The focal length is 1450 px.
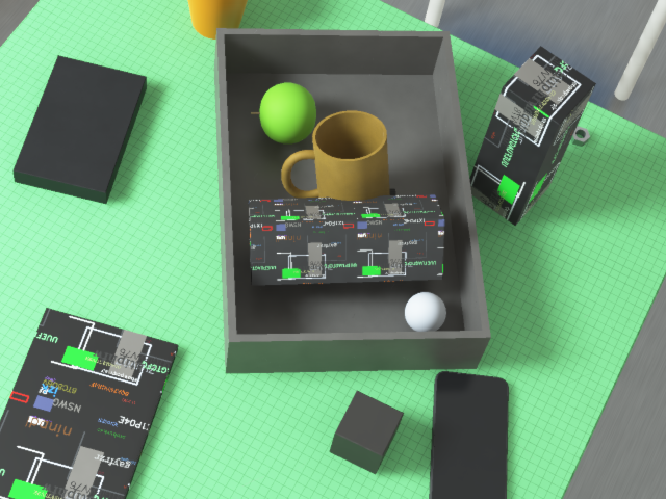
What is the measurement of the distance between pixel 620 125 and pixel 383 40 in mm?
298

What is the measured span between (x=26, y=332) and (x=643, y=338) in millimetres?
1291

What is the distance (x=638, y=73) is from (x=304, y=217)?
1.330 meters

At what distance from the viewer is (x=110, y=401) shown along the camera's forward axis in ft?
4.700

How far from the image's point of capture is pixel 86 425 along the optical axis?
1.418m

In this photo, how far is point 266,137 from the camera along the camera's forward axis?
1.615 m

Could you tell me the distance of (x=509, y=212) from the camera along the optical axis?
158.6 centimetres

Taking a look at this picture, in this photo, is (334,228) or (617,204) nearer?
(334,228)

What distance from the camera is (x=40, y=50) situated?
1.643 m

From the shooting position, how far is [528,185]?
1528 millimetres

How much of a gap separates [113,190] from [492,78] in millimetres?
462

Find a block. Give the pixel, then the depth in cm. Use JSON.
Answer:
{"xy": [365, 431], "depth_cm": 140.3}

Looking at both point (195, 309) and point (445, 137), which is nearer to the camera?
point (195, 309)

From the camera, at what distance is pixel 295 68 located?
1.652 metres

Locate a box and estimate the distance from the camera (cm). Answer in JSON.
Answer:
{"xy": [346, 239], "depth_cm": 146.2}

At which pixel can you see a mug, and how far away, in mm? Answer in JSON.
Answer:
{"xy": [344, 143], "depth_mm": 1548}

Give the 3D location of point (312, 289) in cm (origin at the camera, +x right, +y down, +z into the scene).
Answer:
(-2.1, 4.2, 152.8)

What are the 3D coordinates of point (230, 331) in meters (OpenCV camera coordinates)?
(-0.100, 0.079, 1.414)

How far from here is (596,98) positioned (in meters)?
2.692
